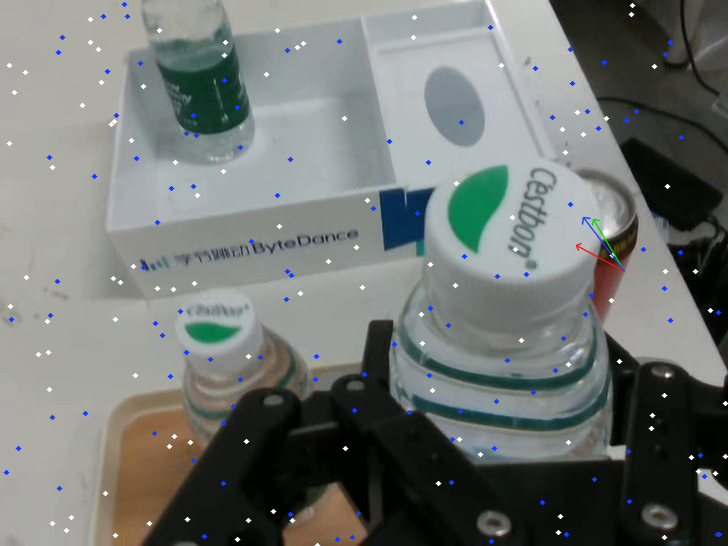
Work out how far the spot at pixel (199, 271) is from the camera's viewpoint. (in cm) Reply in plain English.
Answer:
The spot at pixel (199, 271) appears at a camera distance of 48.6 centimetres.
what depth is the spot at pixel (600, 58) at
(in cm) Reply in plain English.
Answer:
The spot at pixel (600, 58) appears at a camera distance of 147.6 centimetres.
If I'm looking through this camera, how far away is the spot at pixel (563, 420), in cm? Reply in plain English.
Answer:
The picture puts the spot at pixel (563, 420) at a depth of 15.6 centimetres.
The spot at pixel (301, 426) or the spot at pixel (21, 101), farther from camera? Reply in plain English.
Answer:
Depth comparison of the spot at pixel (301, 426) and the spot at pixel (21, 101): the farther is the spot at pixel (21, 101).
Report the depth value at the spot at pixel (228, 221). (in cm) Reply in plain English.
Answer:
From the viewpoint of this photo, the spot at pixel (228, 221) is 44.9 centimetres away.
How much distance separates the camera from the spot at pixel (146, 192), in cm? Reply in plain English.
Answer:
Seen from the camera, the spot at pixel (146, 192) lies at a depth of 53.8 centimetres.
